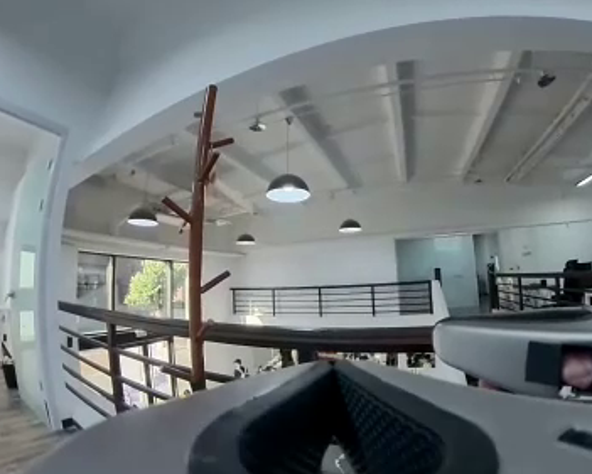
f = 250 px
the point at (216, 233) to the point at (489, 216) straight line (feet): 21.4
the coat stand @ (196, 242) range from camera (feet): 2.0
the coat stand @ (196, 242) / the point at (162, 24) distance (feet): 8.1
